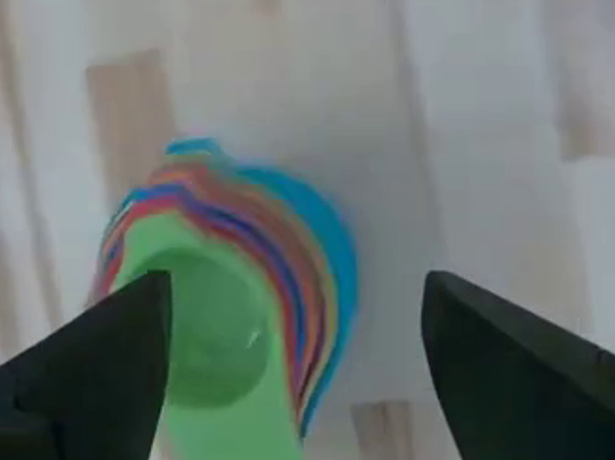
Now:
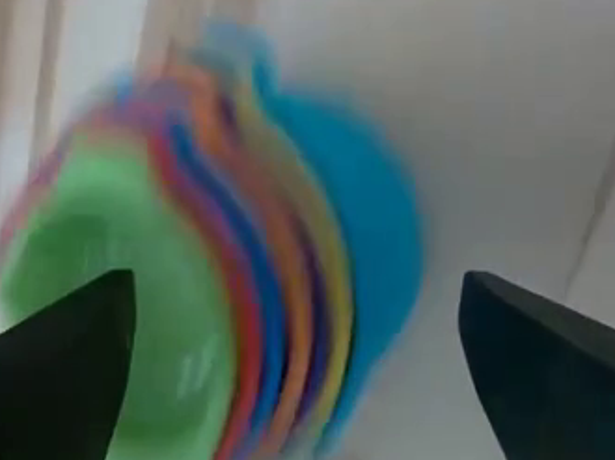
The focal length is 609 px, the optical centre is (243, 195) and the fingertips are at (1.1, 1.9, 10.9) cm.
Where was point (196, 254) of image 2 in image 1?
[242, 270]
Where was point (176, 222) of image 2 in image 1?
[223, 251]
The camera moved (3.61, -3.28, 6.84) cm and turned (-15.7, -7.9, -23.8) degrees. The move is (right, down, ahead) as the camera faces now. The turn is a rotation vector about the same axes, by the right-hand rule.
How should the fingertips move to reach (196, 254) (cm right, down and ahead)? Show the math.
In image 1: (242, 270)
Lens distortion: small
With the camera's turn undone = (242, 270) rotated by (15.7, 7.9, 23.8) degrees = (329, 117)
Parallax in y = 117 − 254 = -137 px
Pixels from centre = 117 − 195 = -78 px
Depth = (focal length × move down − pixels from centre × move ahead) / parallax = (609 × (-3.28) − (-78) × 6.84) / (-137) = (-1997.52 − (-533.52)) / (-137) = -1464 / (-137) = 10.7 cm
Right of the camera = (x − centre x) × depth / focal length = (196 − 243) × 10.7 / 609 = -0.8 cm
Down from the camera = (y − centre y) × depth / focal length = (254 − 195) × 10.7 / 609 = 1.0 cm
Offset = (right, down, depth) − fingertips = (-0.8, 1.0, 10.7) − (1.1, 1.9, 10.9) = (-1.9, -0.9, -0.2) cm
Between the fingers? yes
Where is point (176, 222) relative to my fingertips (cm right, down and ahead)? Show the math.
In image 1: (223, 251)
Lens distortion: small
With the camera's turn undone = (223, 251) rotated by (15.7, 7.9, 23.8) degrees = (319, 92)
Parallax in x = 319 − 176 = 143 px
Pixels from centre = 319 − 243 = 76 px
Depth = (focal length × move right − pixels from centre × move ahead) / parallax = (609 × 3.61 − 76 × 6.84) / 143 = (2198.49 − 519.84) / 143 = 1678.65 / 143 = 11.7 cm
Right of the camera = (x − centre x) × depth / focal length = (176 − 243) × 11.7 / 609 = -1.3 cm
Down from the camera = (y − centre y) × depth / focal length = (222 − 195) × 11.7 / 609 = 0.5 cm
Offset = (right, down, depth) − fingertips = (-1.3, 0.5, 11.7) − (1.1, 1.9, 10.9) = (-2.4, -1.4, 0.8) cm
Between the fingers? maybe
